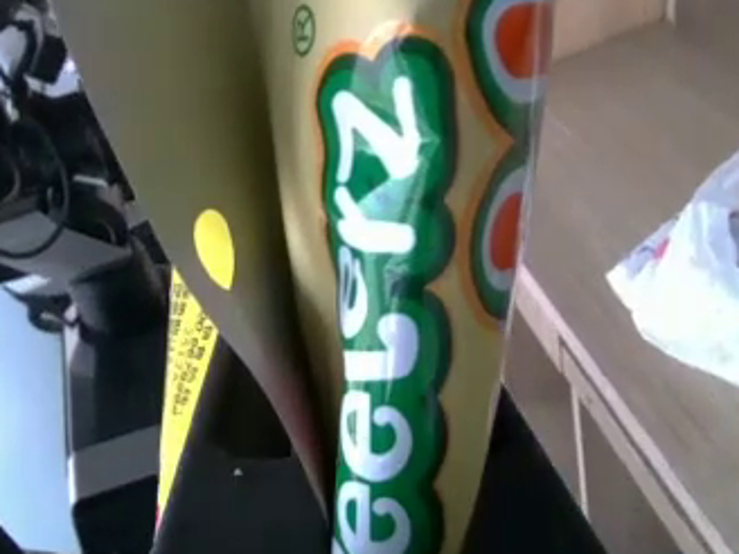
the point at column 634, row 124 or the point at column 23, row 143 farther away:
the point at column 634, row 124
depth at the point at column 679, row 422:
60.5 cm
closer to viewer the point at column 708, row 352 vs the point at column 699, row 34:
the point at column 708, row 352
deeper object, the point at column 647, row 201 vs the point at column 631, row 30:
the point at column 631, row 30
distance between the point at column 708, row 352 and the point at column 699, row 34:
55.5 cm
spatial distance the point at column 647, row 201 to the point at column 634, row 124:
12.4 cm
